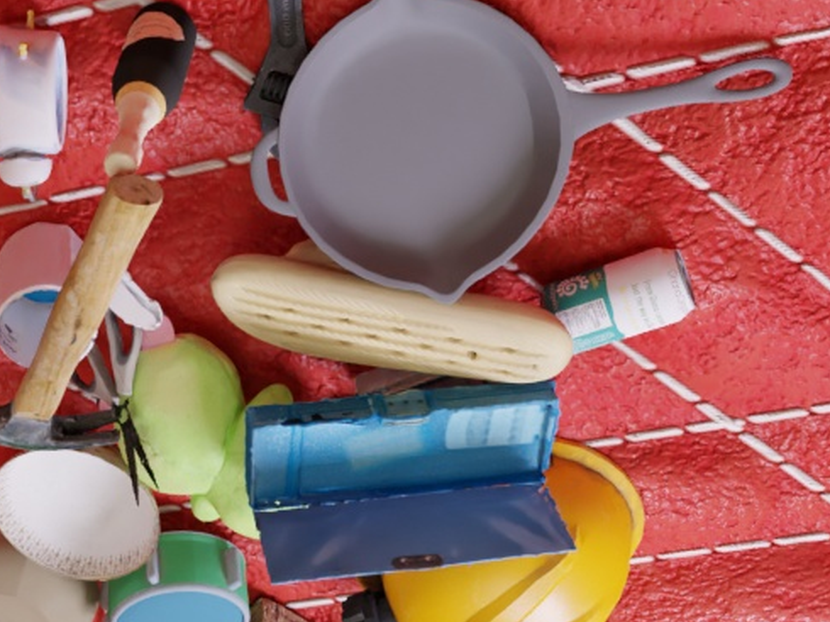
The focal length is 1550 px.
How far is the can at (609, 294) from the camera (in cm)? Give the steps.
Edges: (543, 306), (683, 259)
Real size across the line of sight ≈ 10.6 cm
Size in pixels = √((683 − 543)² + (306 − 259)²) = 148 px
Depth = focal length × real size ÷ size in pixels = 1550 × 10.6 ÷ 148 = 111.0 cm
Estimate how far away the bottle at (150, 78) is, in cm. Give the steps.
Edges: (173, 2), (115, 177)
Real size across the line of sight ≈ 11.7 cm
Size in pixels = √((173 − 115)² + (177 − 2)²) = 184 px
Depth = focal length × real size ÷ size in pixels = 1550 × 11.7 ÷ 184 = 98.6 cm
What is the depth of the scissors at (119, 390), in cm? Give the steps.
Edges: (114, 311), (130, 477)
Real size across the line of sight ≈ 12.8 cm
Size in pixels = √((130 − 114)² + (477 − 311)²) = 167 px
Depth = focal length × real size ÷ size in pixels = 1550 × 12.8 ÷ 167 = 118.8 cm
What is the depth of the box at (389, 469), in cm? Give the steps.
Edges: (247, 488), (552, 457)
Real size across the line of sight ≈ 22.1 cm
Size in pixels = √((552 − 247)² + (488 − 457)²) = 307 px
Depth = focal length × real size ÷ size in pixels = 1550 × 22.1 ÷ 307 = 111.6 cm
